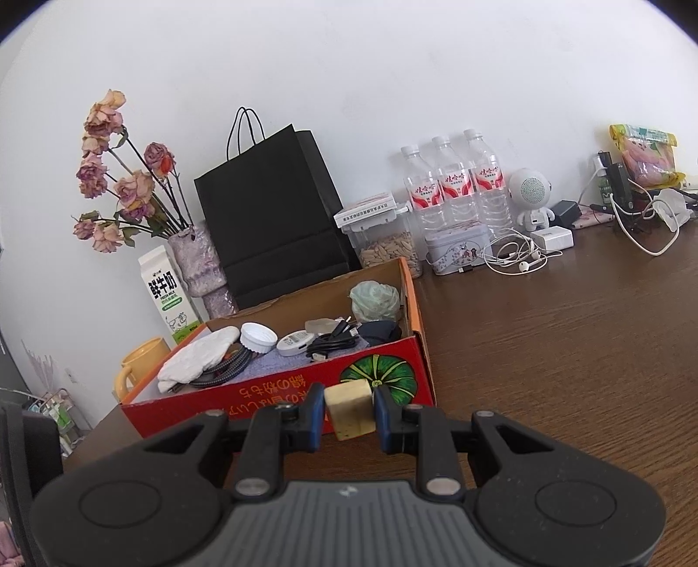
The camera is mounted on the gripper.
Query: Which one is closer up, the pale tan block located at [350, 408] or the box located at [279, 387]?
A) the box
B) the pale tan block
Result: B) the pale tan block
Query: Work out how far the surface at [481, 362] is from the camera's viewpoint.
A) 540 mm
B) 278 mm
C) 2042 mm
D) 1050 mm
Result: B) 278 mm
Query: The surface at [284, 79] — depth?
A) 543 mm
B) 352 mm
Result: A) 543 mm
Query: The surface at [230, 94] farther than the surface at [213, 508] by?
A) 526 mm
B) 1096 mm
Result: A) 526 mm
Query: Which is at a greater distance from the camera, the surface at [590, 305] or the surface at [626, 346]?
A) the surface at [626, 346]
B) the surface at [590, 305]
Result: B) the surface at [590, 305]
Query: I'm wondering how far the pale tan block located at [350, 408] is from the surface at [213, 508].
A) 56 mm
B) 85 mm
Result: B) 85 mm
